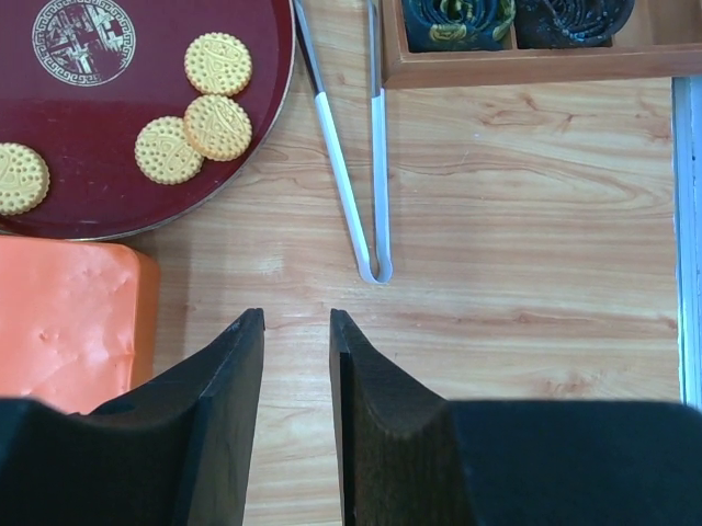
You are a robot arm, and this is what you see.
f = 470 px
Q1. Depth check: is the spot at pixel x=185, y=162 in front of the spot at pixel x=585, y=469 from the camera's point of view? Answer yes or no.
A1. No.

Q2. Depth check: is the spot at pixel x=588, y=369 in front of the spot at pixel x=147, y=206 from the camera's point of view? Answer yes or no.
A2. No.

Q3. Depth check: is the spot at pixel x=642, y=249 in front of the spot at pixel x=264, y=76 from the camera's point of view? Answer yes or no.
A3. No.

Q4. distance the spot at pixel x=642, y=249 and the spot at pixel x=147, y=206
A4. 409 millimetres.

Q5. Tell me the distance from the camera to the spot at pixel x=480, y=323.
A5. 385 millimetres.

